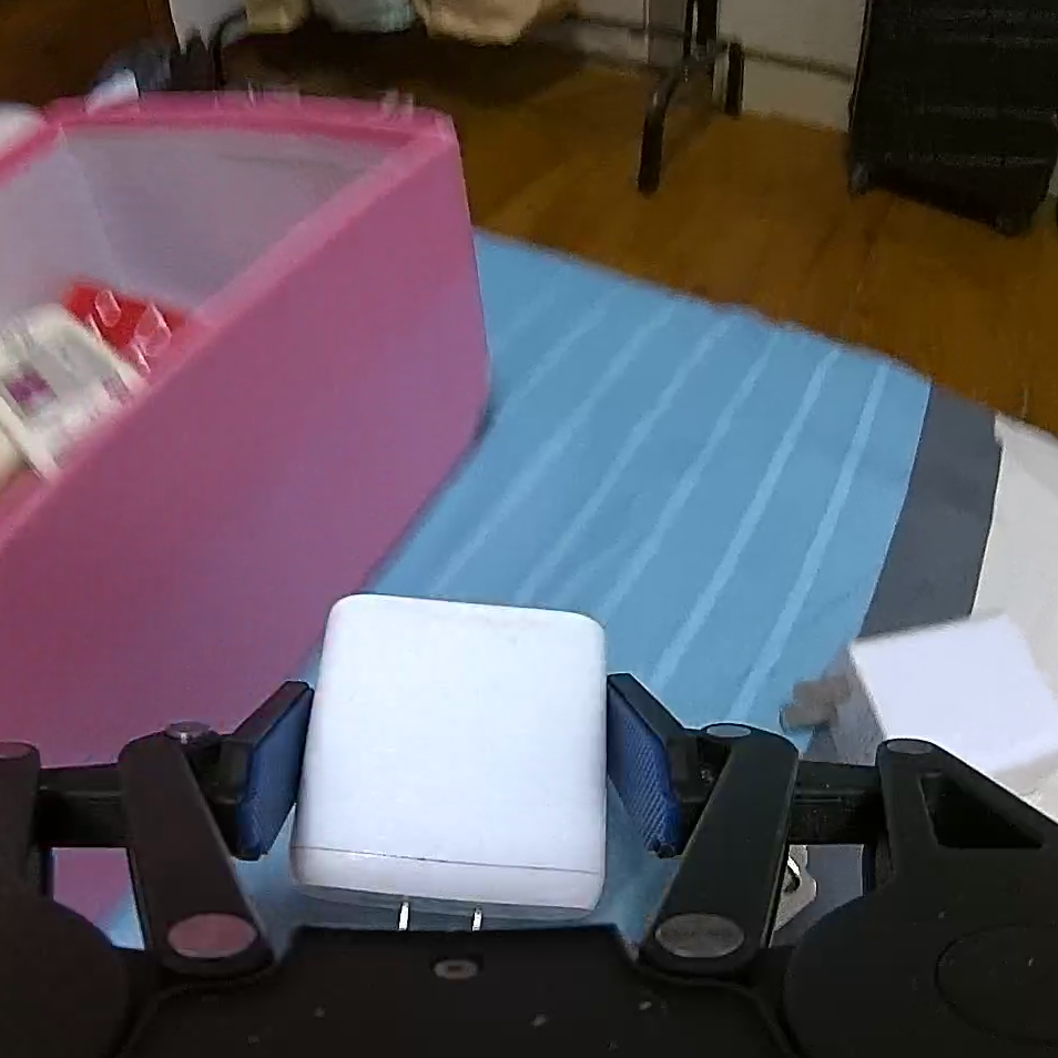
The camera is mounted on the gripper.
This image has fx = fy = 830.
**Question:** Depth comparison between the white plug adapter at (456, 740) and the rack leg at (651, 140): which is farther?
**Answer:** the rack leg

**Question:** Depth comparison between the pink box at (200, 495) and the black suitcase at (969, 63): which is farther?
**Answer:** the black suitcase

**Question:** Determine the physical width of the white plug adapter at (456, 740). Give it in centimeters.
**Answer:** about 4.5cm

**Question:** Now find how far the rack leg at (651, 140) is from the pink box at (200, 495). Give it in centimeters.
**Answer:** about 116.4cm

